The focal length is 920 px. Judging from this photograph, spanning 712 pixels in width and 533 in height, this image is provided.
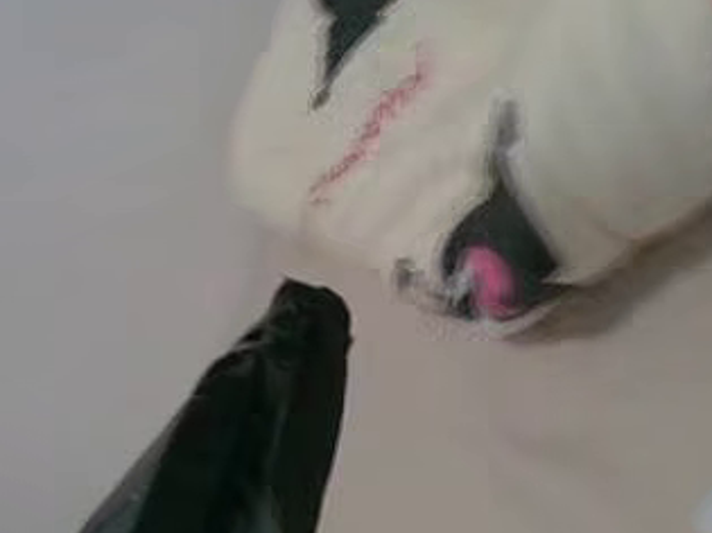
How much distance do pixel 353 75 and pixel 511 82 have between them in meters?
0.339

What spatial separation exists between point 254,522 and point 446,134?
0.488 meters

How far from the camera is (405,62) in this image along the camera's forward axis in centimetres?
65.3

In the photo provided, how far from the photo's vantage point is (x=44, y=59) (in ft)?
2.890

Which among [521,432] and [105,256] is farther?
[105,256]

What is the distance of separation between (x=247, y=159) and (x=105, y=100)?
6.35 inches

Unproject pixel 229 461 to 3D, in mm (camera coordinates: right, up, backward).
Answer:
(-10, -16, -76)

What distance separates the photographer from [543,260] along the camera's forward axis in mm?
406

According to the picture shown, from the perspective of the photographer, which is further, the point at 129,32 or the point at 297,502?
the point at 129,32

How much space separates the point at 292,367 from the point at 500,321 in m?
0.397

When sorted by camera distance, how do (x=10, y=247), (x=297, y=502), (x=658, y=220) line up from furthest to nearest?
(x=10, y=247)
(x=658, y=220)
(x=297, y=502)

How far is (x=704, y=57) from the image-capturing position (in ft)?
1.042

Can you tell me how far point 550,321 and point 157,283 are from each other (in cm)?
53.1

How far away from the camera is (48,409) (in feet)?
3.041

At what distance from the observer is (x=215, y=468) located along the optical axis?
0.246 ft

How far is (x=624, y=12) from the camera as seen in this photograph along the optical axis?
1.097 feet

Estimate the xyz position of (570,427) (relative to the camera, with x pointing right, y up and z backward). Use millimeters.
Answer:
(108, -81, -454)

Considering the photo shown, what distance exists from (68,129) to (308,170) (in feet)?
0.946

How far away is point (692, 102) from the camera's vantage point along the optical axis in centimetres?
32.9

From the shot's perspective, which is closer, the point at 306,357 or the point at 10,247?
the point at 306,357

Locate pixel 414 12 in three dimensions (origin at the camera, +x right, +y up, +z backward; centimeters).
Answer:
(4.3, 18.7, -67.0)

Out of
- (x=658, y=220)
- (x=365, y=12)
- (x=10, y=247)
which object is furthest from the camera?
(x=10, y=247)

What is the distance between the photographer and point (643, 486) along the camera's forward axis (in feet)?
1.313
